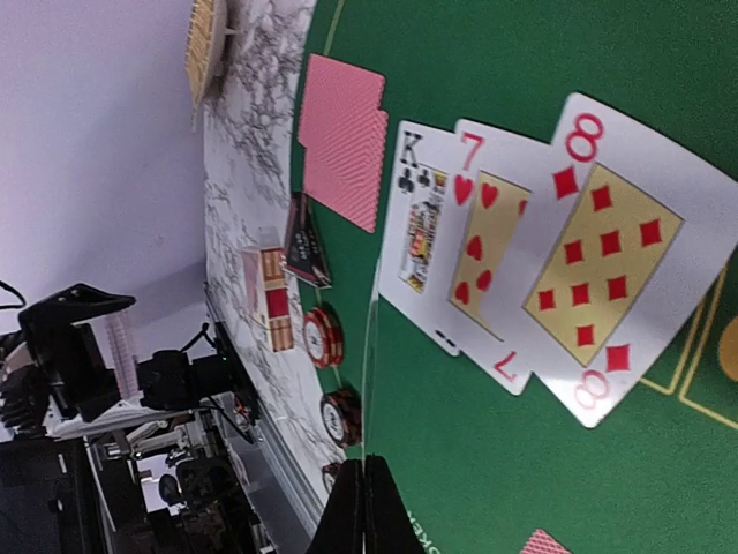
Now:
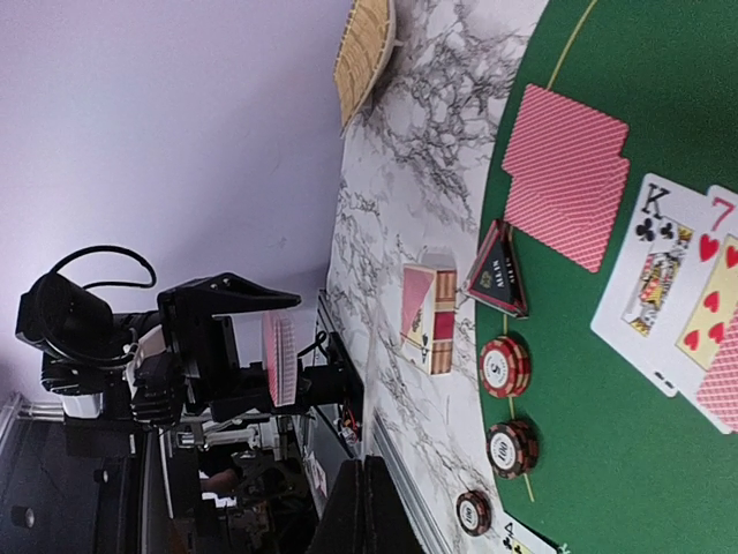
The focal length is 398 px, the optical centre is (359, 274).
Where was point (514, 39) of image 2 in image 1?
[304, 12]
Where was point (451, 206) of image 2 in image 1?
[271, 185]
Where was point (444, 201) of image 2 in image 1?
[267, 181]
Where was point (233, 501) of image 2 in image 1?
[184, 506]
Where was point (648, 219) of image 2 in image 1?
[407, 169]
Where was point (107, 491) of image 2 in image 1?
[66, 520]
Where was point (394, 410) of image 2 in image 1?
[268, 391]
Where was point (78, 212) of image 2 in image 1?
out of view
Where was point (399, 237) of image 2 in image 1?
[244, 221]
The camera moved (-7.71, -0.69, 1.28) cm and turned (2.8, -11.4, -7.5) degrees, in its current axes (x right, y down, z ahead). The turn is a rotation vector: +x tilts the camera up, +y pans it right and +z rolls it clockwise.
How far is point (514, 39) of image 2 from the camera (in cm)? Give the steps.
Match in image 1: (304, 12)
Lens distortion: too large to triangulate
Depth ≈ 23.4 cm
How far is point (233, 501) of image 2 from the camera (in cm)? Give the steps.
Match in image 1: (184, 506)
Lens distortion: too large to triangulate
Depth ≈ 284.8 cm
